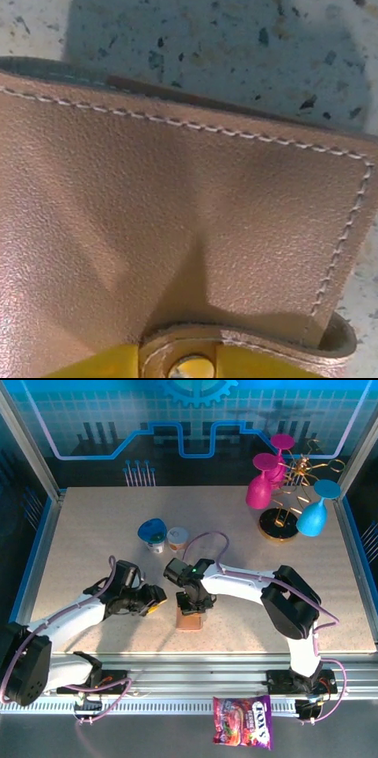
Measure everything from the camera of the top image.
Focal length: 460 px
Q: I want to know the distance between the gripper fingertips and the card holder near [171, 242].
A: 3.0 centimeters
